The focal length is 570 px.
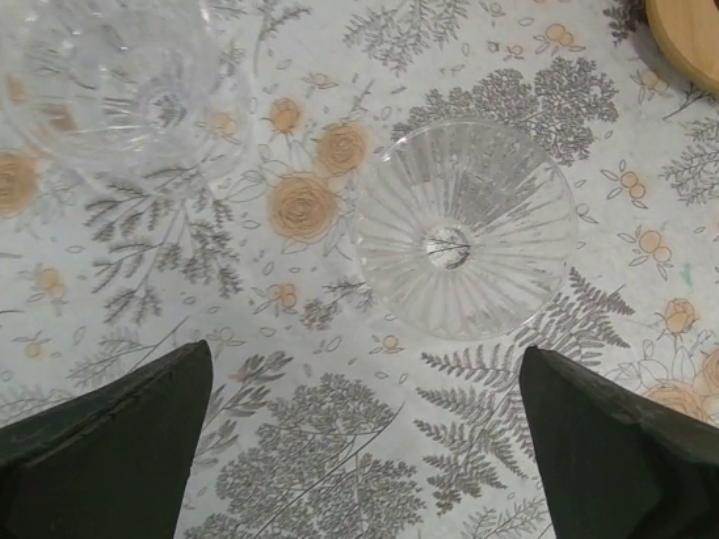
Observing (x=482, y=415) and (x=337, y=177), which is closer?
(x=482, y=415)

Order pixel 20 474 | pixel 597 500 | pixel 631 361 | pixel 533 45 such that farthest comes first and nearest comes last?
pixel 533 45 > pixel 631 361 > pixel 597 500 > pixel 20 474

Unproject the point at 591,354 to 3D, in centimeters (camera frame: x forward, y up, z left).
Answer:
(30.9, -4.8, -12.9)

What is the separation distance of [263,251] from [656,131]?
235 millimetres

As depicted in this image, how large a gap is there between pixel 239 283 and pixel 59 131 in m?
0.145

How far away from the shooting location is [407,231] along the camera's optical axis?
323 millimetres

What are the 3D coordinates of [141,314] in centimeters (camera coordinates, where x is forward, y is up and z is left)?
(33.1, -2.6, 12.7)

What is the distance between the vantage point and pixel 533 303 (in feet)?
1.026

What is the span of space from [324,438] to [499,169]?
182 millimetres

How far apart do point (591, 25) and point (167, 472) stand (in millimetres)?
329

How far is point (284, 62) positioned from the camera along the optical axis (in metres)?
0.340

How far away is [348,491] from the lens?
311 millimetres

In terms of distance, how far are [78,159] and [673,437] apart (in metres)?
0.351

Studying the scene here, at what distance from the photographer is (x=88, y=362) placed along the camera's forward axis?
330 mm

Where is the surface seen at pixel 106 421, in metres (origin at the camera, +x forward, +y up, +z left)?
(0.092, -0.025, 0.042)

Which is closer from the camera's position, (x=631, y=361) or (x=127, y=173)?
(x=631, y=361)

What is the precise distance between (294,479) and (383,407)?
0.213 feet

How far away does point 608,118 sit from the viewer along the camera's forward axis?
0.321m

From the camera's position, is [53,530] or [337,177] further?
[337,177]

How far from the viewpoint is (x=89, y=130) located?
34.5cm

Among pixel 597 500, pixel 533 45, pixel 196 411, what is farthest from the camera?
pixel 533 45

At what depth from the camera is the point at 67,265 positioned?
33.7 centimetres

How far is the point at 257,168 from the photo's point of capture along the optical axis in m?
0.334
